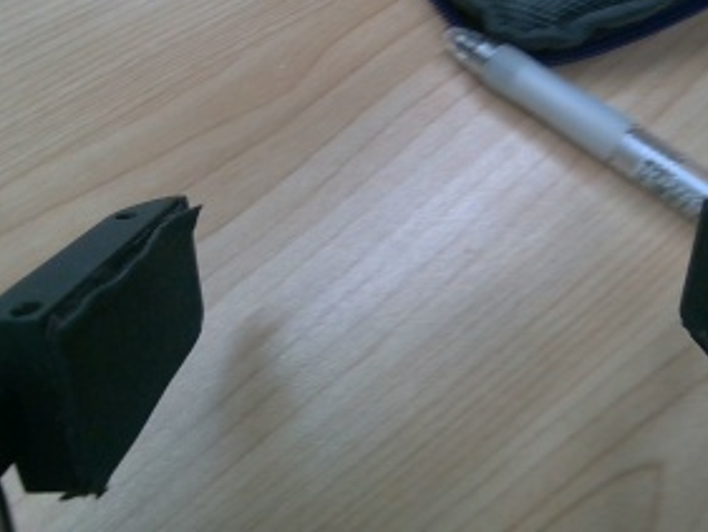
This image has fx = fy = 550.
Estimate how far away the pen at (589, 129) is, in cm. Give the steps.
Actual size ≈ 1.2 cm
Edges: (578, 147), (605, 105)
Size in pixels = sqrt((605 - 578)^2 + (147 - 105)^2) = 50 px
Distance from the camera = focal length * actual size / size in pixels = 550 * 1.2 / 50 = 13.2 cm
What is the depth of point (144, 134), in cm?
13.8
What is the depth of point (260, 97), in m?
0.144
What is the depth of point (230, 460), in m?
0.110
